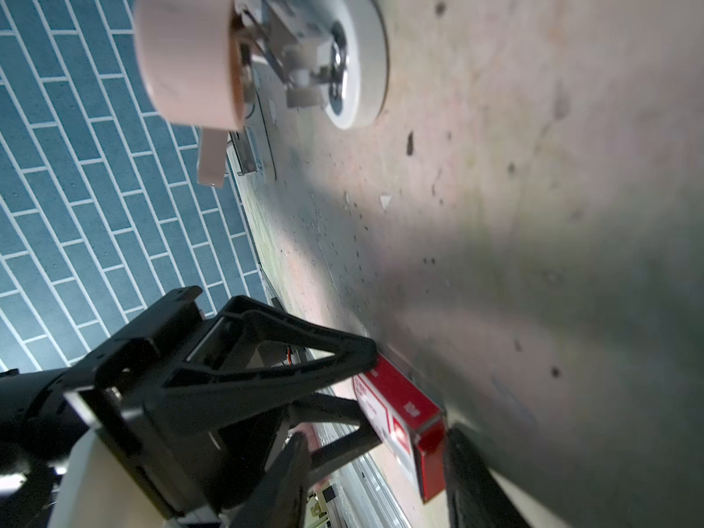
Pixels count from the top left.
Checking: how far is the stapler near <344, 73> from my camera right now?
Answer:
7.3 centimetres.
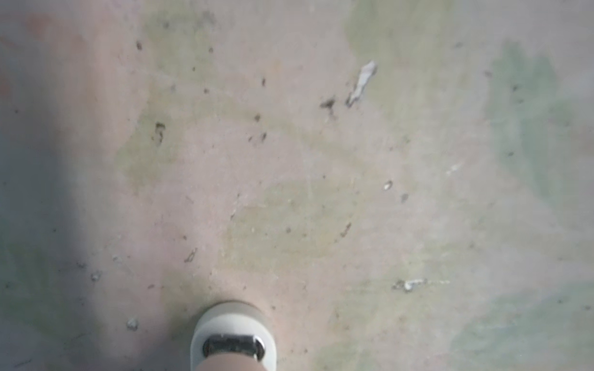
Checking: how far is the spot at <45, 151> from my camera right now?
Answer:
8.4 centimetres.
